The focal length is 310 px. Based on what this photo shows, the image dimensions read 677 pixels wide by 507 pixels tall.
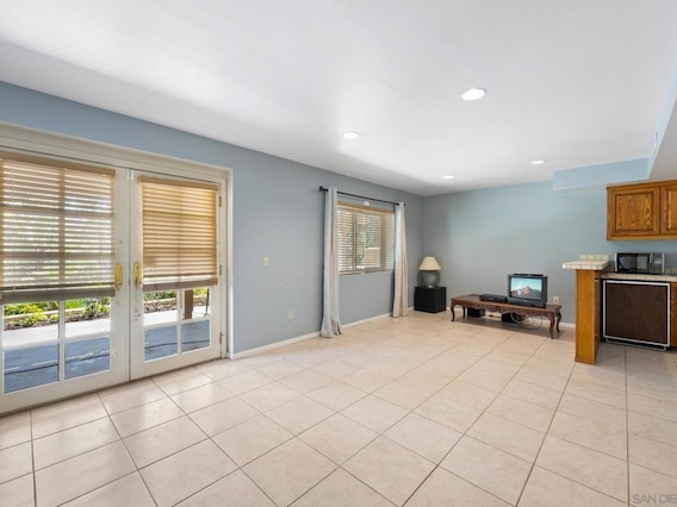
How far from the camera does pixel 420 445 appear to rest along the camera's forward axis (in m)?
2.04

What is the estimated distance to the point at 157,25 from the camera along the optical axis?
1732 mm

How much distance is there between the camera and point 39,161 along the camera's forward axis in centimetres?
254

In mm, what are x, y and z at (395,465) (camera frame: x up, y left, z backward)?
(-1272, -340, -1855)

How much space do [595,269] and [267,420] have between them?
3746 mm

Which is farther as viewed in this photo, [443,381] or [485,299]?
[485,299]

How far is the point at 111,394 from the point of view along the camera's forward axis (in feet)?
9.19

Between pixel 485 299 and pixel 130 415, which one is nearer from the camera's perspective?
pixel 130 415

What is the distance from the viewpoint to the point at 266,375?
3199 mm

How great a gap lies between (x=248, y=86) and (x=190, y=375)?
9.15 feet

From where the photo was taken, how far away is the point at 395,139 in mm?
3421

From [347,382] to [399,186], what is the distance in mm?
3940

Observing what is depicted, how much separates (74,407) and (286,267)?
96.0 inches

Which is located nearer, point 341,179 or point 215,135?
point 215,135

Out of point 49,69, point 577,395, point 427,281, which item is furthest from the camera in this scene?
point 427,281

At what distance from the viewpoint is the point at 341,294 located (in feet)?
16.5

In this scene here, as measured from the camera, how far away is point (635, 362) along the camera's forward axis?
3.51 metres

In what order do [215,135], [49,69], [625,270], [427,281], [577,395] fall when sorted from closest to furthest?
1. [49,69]
2. [577,395]
3. [215,135]
4. [625,270]
5. [427,281]

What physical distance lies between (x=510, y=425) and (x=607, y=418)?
780 millimetres

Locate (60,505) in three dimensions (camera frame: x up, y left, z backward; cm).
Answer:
(-128, 141, -160)

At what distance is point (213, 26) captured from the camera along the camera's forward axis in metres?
1.73

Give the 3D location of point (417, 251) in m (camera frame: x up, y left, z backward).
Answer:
(0.04, -1.73, -6.75)

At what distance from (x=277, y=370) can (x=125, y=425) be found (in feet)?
4.45
